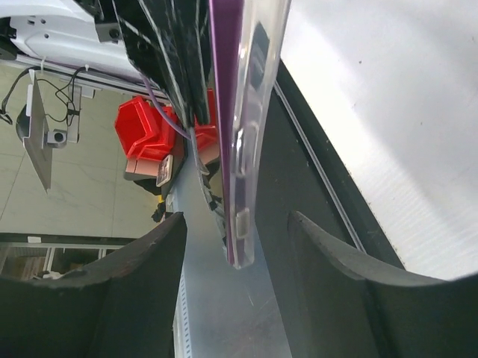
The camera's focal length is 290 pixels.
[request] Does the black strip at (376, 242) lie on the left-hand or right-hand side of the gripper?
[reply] Right
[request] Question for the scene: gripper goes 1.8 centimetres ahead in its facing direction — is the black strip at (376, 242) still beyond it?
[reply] Yes
